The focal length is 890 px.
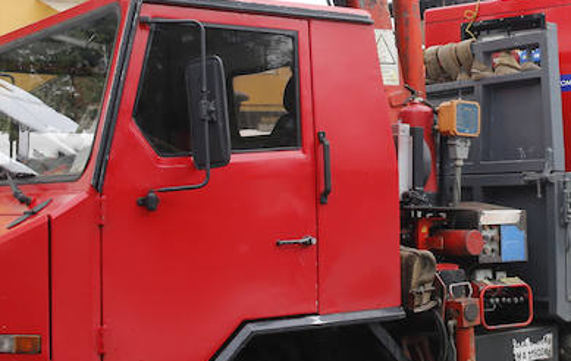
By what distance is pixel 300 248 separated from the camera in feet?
12.7

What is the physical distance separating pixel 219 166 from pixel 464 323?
5.05 feet

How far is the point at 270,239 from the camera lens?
12.4ft

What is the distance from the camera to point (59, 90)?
3.96 metres

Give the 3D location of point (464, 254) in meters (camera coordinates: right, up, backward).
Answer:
(0.90, -0.37, -4.41)

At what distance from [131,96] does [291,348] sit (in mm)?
1332

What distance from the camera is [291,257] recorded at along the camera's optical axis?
3835 mm

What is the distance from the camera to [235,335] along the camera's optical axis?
12.1ft

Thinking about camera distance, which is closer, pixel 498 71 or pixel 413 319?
pixel 413 319

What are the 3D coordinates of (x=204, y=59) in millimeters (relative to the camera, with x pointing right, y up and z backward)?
(-308, 469, -3481)

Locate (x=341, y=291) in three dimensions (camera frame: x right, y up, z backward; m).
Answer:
(0.25, -0.49, -3.96)

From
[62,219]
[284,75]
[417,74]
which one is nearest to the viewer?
[62,219]

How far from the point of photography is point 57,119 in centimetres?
389

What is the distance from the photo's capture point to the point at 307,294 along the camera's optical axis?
387 cm

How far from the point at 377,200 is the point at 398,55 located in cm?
132

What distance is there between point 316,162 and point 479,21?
288cm

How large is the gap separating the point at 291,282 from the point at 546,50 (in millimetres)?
2193

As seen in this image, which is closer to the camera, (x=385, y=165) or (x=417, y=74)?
(x=385, y=165)

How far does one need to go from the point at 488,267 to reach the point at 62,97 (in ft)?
7.56

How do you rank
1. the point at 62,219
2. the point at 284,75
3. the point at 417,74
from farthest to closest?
the point at 417,74, the point at 284,75, the point at 62,219

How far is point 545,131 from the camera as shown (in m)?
4.89

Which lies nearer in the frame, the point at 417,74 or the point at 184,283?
the point at 184,283

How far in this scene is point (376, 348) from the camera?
419 cm
